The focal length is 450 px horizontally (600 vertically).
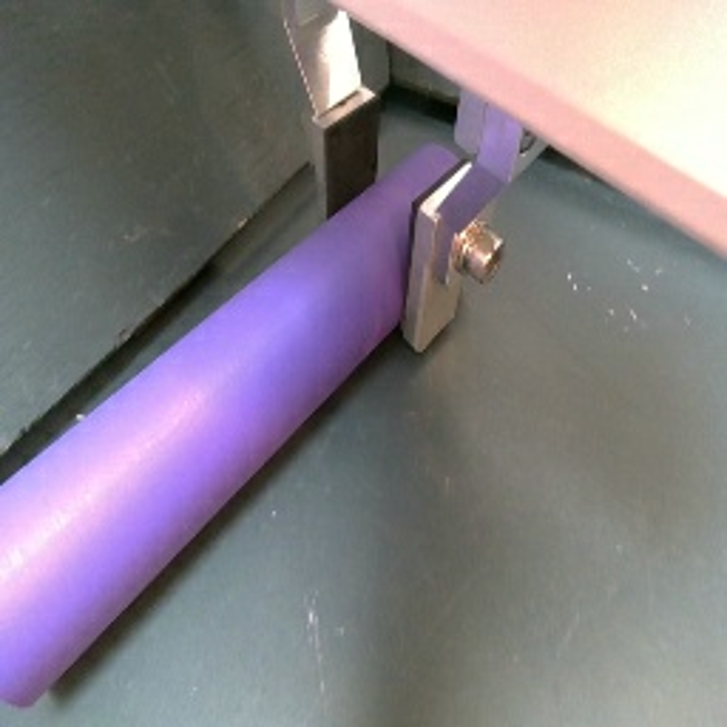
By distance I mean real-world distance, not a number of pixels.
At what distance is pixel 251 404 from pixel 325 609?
4.5 cm

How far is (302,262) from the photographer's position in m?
0.14

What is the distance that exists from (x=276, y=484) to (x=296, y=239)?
81 millimetres

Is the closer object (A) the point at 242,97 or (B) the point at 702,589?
(B) the point at 702,589

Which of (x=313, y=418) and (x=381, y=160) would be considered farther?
(x=381, y=160)

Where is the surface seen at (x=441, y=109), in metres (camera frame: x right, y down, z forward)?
(0.043, -0.097, 0.222)

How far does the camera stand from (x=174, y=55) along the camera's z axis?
0.514 feet

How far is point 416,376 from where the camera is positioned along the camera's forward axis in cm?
13.9

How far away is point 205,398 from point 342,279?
0.157 ft

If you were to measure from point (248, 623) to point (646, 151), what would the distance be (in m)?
0.10

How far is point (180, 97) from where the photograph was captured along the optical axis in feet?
0.52

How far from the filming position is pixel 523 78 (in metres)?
0.06

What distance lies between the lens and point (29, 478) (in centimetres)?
10.6

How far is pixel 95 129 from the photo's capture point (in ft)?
0.46

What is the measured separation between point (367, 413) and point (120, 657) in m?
0.08

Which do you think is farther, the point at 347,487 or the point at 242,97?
the point at 242,97

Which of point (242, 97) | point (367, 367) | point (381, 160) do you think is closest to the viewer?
point (367, 367)

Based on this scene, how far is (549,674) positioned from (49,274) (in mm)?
155

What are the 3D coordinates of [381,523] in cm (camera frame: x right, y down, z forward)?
(0.7, 3.1, 11.5)

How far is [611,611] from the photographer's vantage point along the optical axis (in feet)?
0.34

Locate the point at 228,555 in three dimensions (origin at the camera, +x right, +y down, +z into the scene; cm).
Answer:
(-3.2, 3.6, 11.3)

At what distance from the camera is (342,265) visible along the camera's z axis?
0.449 feet

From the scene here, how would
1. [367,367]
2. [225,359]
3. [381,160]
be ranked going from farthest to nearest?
[381,160]
[367,367]
[225,359]
